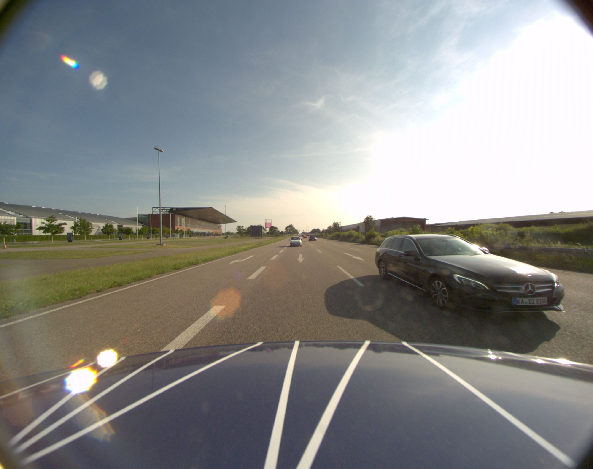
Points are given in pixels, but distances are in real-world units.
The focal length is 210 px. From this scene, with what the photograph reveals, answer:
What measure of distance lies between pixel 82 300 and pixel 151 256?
77.3 ft

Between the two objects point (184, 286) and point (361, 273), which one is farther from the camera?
point (361, 273)

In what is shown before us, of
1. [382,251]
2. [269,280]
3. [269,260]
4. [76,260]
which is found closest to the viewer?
[382,251]

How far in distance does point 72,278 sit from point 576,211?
96.8m

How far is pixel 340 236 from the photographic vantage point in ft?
154

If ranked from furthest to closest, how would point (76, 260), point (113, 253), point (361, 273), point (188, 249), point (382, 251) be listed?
1. point (188, 249)
2. point (113, 253)
3. point (76, 260)
4. point (361, 273)
5. point (382, 251)

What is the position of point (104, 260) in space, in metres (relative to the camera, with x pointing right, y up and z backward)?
(-19.95, -2.44, -21.46)

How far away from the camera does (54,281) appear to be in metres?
8.91

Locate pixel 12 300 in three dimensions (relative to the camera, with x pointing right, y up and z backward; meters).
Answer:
(-8.56, -1.90, -6.25)

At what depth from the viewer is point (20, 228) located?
42004 millimetres

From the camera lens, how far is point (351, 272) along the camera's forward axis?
8.99m

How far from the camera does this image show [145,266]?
12.3 meters

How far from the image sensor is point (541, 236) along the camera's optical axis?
27.8 meters

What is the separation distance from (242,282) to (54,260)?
26.3 m

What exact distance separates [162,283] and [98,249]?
3787 centimetres

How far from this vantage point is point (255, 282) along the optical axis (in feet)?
25.2

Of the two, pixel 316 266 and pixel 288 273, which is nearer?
pixel 288 273

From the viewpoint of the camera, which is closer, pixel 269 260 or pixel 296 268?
pixel 296 268

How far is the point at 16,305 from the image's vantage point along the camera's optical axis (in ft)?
19.1

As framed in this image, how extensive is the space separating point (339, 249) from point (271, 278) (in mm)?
14181

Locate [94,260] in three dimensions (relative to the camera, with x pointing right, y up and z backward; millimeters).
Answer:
(-20945, -2431, -21466)

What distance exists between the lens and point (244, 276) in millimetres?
8982

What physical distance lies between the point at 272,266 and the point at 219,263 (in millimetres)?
3991
